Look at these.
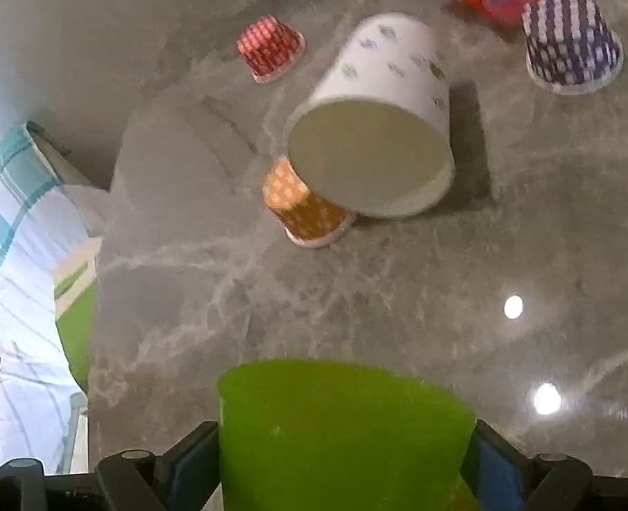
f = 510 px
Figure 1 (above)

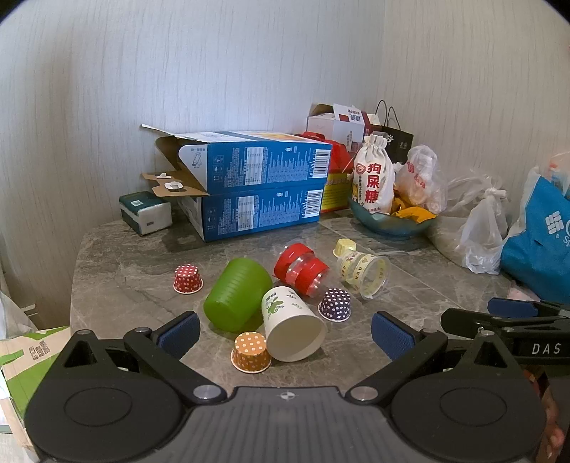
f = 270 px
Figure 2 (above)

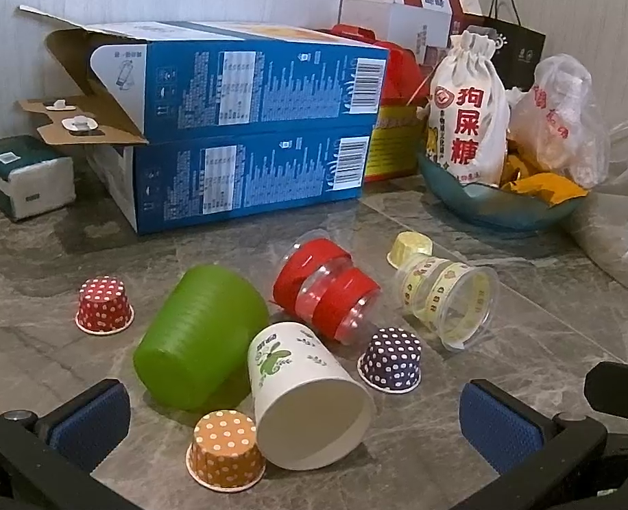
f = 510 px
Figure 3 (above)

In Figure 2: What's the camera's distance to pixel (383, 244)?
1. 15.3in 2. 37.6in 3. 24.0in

3

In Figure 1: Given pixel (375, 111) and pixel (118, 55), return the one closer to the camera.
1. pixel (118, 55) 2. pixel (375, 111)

2

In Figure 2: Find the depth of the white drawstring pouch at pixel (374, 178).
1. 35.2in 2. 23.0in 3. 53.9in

2

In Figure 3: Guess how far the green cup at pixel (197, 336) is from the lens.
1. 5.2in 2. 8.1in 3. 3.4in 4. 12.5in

4

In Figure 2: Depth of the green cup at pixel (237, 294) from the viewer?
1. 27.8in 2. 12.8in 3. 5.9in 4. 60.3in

2

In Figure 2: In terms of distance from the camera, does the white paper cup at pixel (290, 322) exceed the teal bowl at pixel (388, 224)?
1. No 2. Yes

1

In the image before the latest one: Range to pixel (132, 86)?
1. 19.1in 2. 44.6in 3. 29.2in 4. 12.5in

1

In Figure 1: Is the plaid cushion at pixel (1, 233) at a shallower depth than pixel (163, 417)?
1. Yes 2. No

2

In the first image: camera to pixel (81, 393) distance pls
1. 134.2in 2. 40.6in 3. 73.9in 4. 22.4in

2

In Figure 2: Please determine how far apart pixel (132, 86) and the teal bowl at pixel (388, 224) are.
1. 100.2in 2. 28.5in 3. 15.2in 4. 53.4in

2

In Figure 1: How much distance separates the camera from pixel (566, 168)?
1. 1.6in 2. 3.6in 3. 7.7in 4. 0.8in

3

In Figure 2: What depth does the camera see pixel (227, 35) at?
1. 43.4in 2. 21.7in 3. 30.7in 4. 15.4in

2

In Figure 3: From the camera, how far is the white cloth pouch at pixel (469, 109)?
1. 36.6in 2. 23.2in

2

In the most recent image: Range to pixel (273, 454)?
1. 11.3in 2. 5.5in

1

